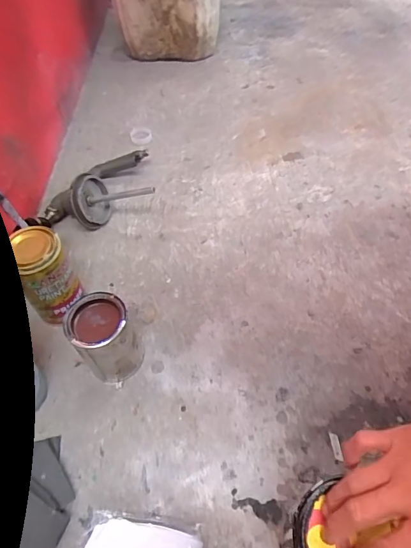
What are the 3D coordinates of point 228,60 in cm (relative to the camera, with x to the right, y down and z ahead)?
(5.4, -49.1, 96.8)

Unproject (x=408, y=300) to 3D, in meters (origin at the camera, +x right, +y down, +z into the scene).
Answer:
(0.289, 0.038, 0.599)

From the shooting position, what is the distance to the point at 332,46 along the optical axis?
3.321ft

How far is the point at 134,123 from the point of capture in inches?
32.63

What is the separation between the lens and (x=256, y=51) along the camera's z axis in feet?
3.230

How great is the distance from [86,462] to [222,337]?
0.735ft

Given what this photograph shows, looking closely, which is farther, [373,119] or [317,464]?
[373,119]

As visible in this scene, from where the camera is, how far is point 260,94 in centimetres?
89.2

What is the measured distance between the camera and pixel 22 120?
2.079 ft

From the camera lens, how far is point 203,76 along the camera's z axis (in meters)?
0.926

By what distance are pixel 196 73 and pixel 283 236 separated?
19.64 inches

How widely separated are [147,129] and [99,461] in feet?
1.949

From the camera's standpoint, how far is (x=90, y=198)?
0.662 meters

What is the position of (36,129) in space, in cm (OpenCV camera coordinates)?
(-27.4, -23.3, 68.2)

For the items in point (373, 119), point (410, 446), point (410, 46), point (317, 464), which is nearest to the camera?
point (410, 446)

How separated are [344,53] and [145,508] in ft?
3.332

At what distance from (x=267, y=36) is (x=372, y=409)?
903 mm

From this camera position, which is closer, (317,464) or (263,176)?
(317,464)

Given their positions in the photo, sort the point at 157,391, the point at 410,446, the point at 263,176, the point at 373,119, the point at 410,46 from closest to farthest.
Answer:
the point at 410,446, the point at 157,391, the point at 263,176, the point at 373,119, the point at 410,46

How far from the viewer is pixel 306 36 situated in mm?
1031

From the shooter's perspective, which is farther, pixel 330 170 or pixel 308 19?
pixel 308 19

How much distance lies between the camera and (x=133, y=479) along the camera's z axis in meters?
0.474

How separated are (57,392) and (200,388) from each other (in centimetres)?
18.3
